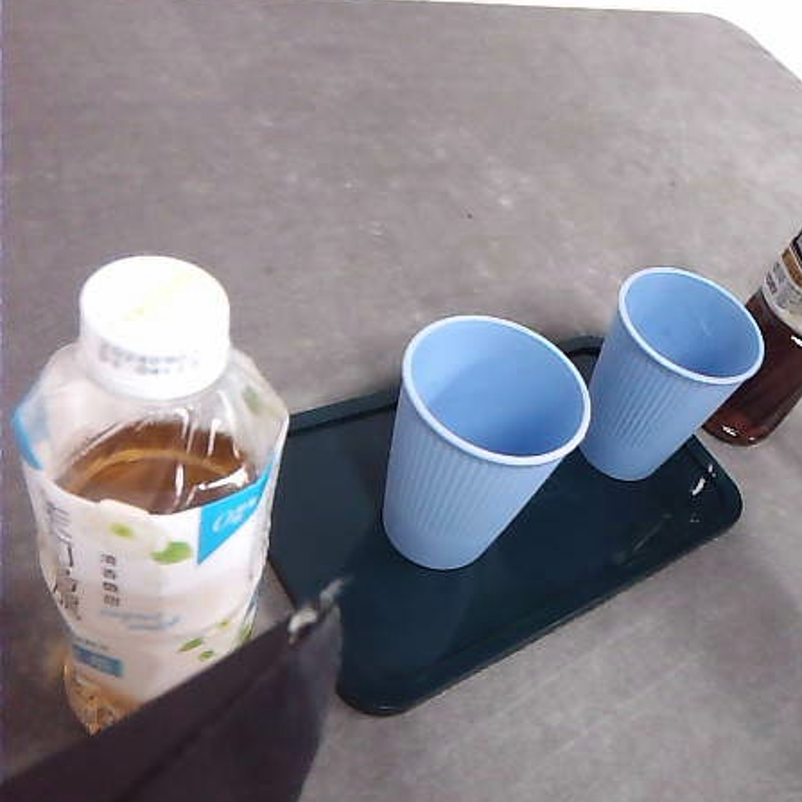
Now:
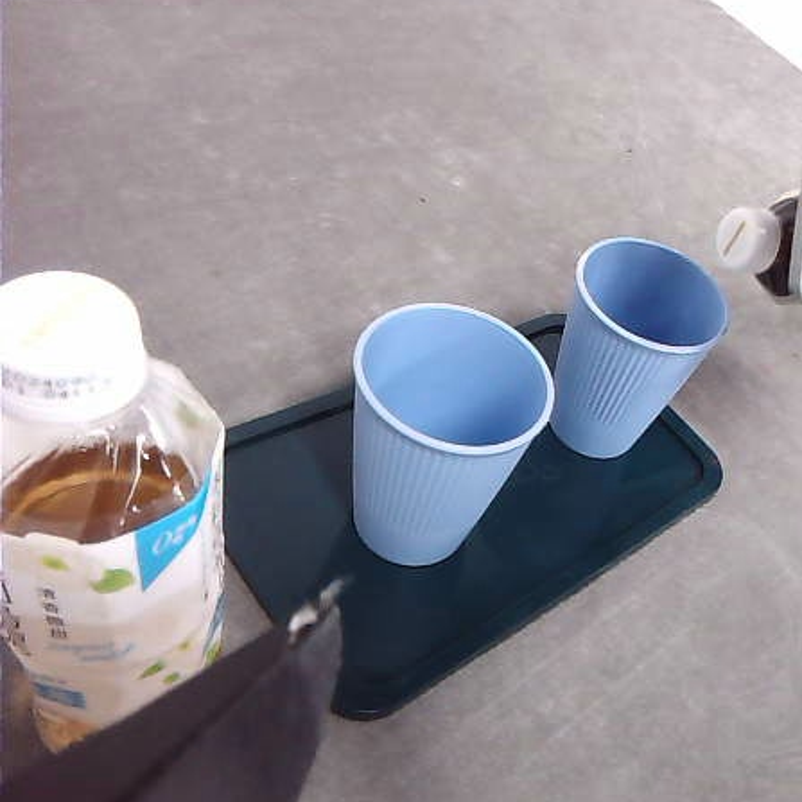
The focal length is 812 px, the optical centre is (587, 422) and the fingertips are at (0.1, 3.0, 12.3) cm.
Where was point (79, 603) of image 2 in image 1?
[137, 572]
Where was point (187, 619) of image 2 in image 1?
[231, 598]
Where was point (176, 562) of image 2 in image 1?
[231, 540]
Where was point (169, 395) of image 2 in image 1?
[242, 381]
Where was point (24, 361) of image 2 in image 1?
[123, 337]
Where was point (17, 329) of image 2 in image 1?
[119, 306]
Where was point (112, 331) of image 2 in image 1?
[203, 315]
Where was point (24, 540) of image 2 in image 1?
[98, 507]
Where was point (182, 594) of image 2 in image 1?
[230, 573]
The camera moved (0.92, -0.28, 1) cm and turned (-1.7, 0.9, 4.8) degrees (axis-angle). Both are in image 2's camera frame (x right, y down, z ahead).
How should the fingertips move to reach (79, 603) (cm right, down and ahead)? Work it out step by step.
In image 1: (137, 572)
Lens distortion: small
Corrected for the turn = (137, 572) rotated by (1.7, -0.9, -4.8) degrees = (136, 586)
Parallax in x = 136 − 79 = 57 px
Pixels from centre = 136 − 587 = -451 px
Depth = (focal length × move right − pixels from centre × move ahead) / parallax = (812 × 0.92 − (-451) × 1) / 57 = (747.04 − (-451)) / 57 = 1198.04 / 57 = 21.0 cm
Right of the camera = (x − centre x) × depth / focal length = (79 − 587) × 21.0 / 812 = -13.1 cm
Down from the camera = (y − centre y) × depth / focal length = (603 − 422) × 21.0 / 812 = 4.7 cm
Offset = (right, down, depth) − fingertips = (-13.1, 4.7, 21.0) − (0.1, 3.0, 12.3) = (-13.2, 1.7, 8.7) cm
Would closing now pinch that exact spot? no
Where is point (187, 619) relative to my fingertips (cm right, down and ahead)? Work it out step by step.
In image 1: (231, 598)
Lens distortion: small
Corrected for the turn = (231, 598) rotated by (1.7, -0.9, -4.8) degrees = (233, 604)
Parallax in x = 233 − 187 = 46 px
Pixels from centre = 233 − 587 = -354 px
Depth = (focal length × move right − pixels from centre × move ahead) / parallax = (812 × 0.92 − (-354) × 1) / 46 = (747.04 − (-354)) / 46 = 1101.04 / 46 = 23.9 cm
Right of the camera = (x − centre x) × depth / focal length = (187 − 587) × 23.9 / 812 = -11.8 cm
Down from the camera = (y − centre y) × depth / focal length = (619 − 422) × 23.9 / 812 = 5.8 cm
Offset = (right, down, depth) − fingertips = (-11.8, 5.8, 23.9) − (0.1, 3.0, 12.3) = (-11.9, 2.8, 11.6) cm
Would closing now pinch that exact spot? no
